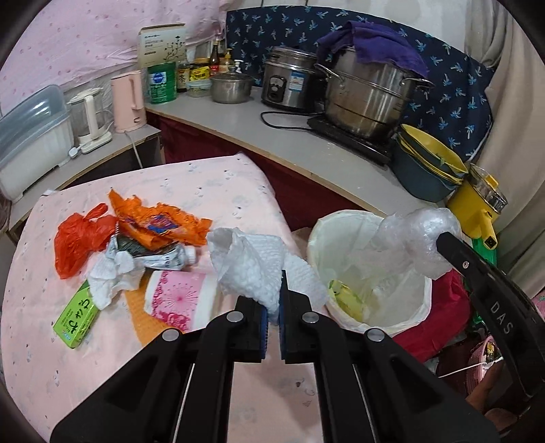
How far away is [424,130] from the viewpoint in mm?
643

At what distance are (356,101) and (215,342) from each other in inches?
24.34

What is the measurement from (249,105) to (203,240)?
665 millimetres

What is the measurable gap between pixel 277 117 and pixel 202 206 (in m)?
0.47

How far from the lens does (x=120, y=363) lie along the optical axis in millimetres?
166

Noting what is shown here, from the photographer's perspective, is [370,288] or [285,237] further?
[370,288]

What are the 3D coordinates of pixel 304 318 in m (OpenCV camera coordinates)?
(0.012, 0.039, 0.077)

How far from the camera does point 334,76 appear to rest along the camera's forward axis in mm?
451

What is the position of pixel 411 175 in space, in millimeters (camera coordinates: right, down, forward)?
(359, -118, 449)

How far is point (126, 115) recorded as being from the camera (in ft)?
1.93

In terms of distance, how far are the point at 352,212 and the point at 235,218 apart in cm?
22.5

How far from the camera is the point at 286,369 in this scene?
206 millimetres

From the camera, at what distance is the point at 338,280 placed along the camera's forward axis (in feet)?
1.71

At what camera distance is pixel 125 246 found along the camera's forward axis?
0.25 meters

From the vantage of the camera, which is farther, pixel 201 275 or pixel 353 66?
pixel 353 66

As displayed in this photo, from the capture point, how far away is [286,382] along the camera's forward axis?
0.637 ft

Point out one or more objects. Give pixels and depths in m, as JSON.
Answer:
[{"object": "pink table", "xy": [211, 184], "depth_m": 0.417}, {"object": "bag", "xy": [416, 239], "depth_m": 0.144}]

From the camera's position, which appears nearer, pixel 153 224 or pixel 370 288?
pixel 153 224
